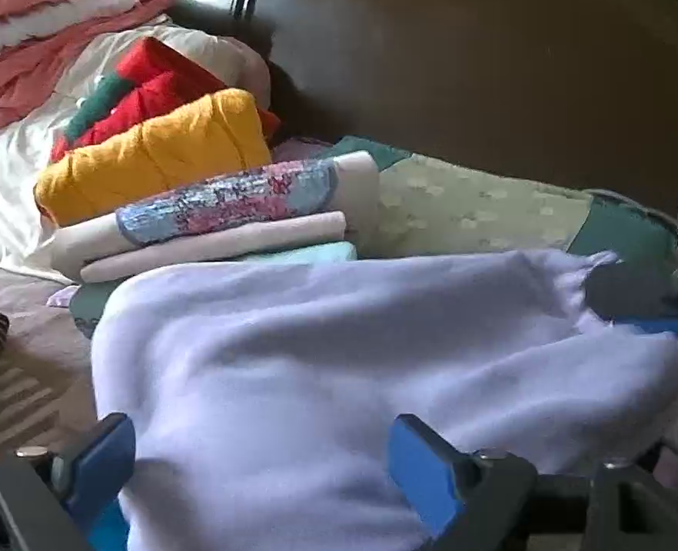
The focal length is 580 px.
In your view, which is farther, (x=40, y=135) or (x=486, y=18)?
(x=486, y=18)

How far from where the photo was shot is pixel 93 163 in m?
0.386

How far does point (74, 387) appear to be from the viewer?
0.321 m

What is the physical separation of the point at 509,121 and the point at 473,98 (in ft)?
0.195

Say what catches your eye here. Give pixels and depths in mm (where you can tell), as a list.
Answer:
- dark wooden headboard (473, 54): 733 mm
- lavender garment (335, 383)

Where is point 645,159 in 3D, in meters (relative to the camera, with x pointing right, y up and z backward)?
(0.398, 0.149, -0.652)

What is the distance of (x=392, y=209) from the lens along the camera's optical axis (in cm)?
59.9

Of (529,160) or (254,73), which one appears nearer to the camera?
(529,160)

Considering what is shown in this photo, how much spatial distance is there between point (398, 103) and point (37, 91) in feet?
1.631

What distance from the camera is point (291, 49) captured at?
0.853 m

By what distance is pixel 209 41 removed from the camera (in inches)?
28.62

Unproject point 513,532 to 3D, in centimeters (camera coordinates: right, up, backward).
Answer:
(2.7, -3.8, -7.7)

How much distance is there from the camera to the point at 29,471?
0.267 feet

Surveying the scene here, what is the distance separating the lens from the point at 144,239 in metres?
0.328

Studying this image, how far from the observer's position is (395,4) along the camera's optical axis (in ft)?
2.549

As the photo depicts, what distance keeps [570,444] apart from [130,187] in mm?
338

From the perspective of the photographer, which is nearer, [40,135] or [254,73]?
[40,135]

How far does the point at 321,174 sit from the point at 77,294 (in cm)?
17.2
